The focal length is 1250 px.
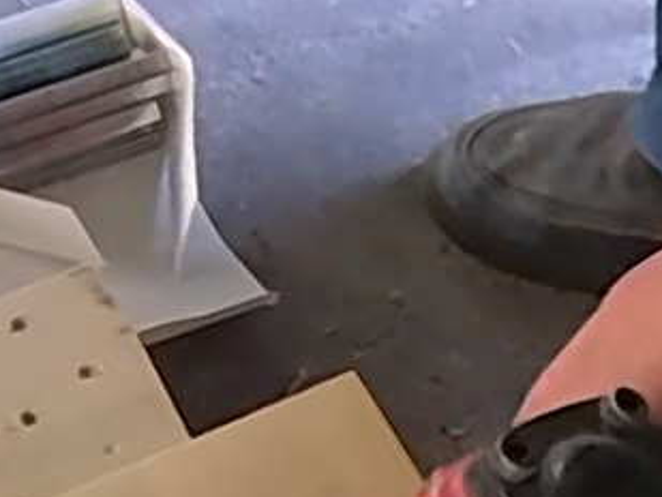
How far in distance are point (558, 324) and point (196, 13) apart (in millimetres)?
272

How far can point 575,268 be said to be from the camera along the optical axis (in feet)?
1.95

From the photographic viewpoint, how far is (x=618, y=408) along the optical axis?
0.832 ft

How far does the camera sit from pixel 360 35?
0.71 metres

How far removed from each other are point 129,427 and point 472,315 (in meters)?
0.22

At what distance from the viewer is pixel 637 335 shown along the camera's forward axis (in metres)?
0.28

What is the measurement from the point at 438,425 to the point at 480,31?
0.25m

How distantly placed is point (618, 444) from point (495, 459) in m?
0.03

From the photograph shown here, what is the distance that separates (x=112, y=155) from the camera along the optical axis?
2.091 ft

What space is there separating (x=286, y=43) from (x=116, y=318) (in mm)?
292

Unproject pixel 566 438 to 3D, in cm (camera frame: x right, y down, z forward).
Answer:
(4.5, 3.7, 24.7)

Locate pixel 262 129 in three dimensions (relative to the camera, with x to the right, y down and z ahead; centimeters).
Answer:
(-3.7, -6.3, 66.9)

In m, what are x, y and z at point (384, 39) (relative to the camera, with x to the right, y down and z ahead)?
(0.029, -0.116, 0.713)

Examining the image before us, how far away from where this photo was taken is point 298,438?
1.389ft

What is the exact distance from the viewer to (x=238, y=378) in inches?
22.73

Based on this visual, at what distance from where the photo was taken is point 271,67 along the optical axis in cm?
69.7

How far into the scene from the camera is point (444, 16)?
2.383 feet

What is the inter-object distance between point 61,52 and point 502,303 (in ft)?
0.81
